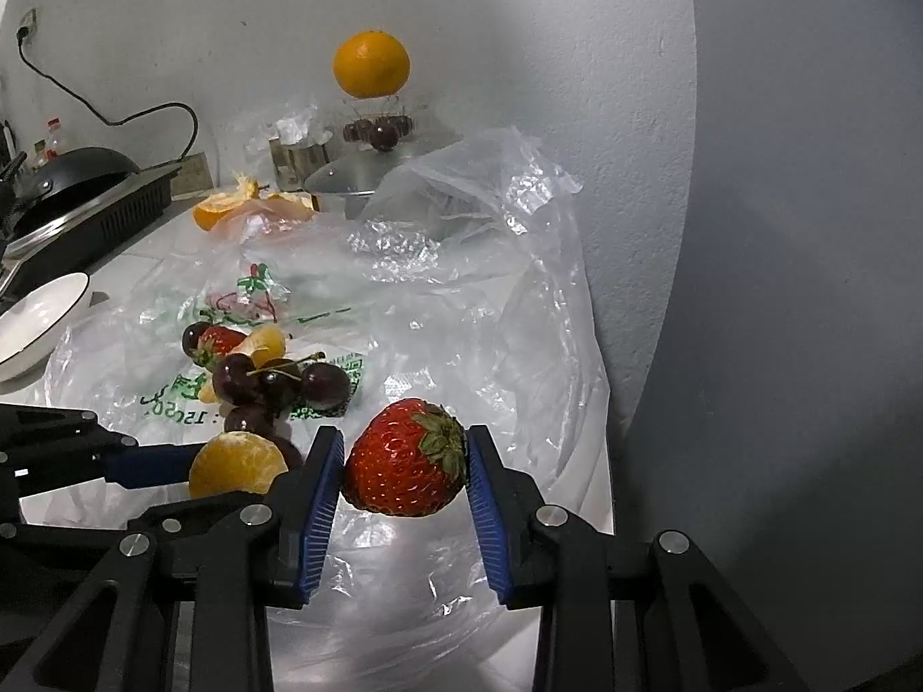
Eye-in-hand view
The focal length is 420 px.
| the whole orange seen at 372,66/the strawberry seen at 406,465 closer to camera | the strawberry |
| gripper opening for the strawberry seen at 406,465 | 3 centimeters |
